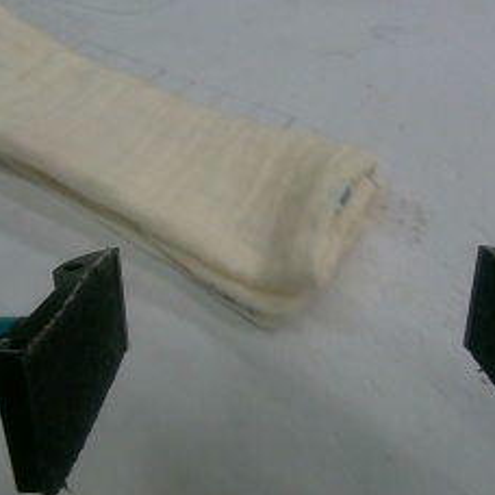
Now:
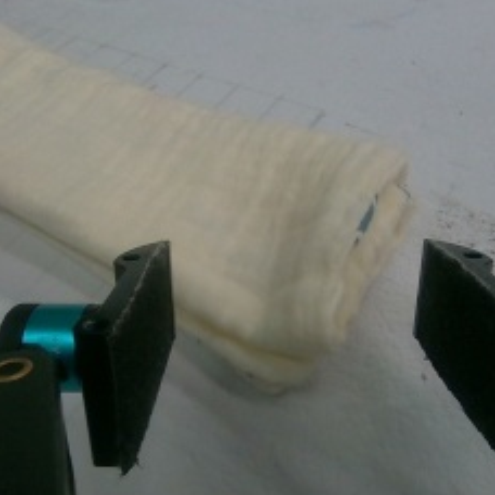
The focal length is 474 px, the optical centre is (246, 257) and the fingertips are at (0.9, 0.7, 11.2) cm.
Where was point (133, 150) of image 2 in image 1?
[158, 139]
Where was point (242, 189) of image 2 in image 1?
[247, 175]
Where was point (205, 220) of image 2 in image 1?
[217, 195]
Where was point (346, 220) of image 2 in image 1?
[330, 196]
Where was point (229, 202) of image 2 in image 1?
[236, 184]
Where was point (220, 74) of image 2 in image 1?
[210, 83]
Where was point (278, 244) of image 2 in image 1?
[276, 215]
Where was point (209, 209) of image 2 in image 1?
[221, 188]
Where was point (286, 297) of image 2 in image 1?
[283, 250]
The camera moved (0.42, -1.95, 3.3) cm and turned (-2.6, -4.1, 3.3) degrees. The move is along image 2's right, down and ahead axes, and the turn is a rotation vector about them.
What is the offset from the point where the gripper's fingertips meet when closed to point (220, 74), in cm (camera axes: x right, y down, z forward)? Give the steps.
Same point in image 1: (210, 83)
Lens distortion: small
With the camera's turn undone = (210, 83) rotated by (2.6, 4.1, -3.3) degrees = (233, 60)
Shift in y = 60 - 74 = -14 px
Pixels from centre = 60 - 257 = -197 px
Depth = (focal length * move down - pixels from centre * move ahead) / shift = (474 * (-1.95) - (-197) * 3.3) / (-14) = (-924.3 - (-650.1)) / (-14) = -274.2 / (-14) = 19.6 cm
Right of the camera = (x - centre x) * depth / focal length = (220 - 246) * 19.6 / 474 = -1.1 cm
Down from the camera = (y - centre y) * depth / focal length = (74 - 257) * 19.6 / 474 = -7.6 cm
From the fingertips = (right, down, depth) - fingertips = (-1.1, -7.6, 19.6) - (0.9, 0.7, 11.2) = (-2.0, -8.3, 8.4) cm
If I closed now, would that point be between the fingertips? no
